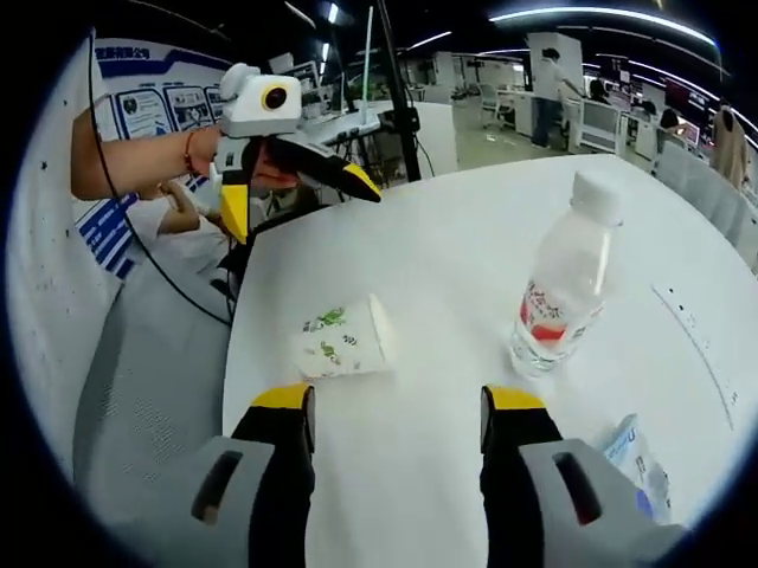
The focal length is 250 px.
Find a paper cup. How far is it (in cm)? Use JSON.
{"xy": [348, 340], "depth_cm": 18.9}
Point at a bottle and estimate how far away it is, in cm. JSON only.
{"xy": [566, 289], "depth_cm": 11.1}
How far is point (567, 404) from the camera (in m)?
0.157
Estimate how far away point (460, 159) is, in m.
2.645
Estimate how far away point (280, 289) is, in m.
0.338
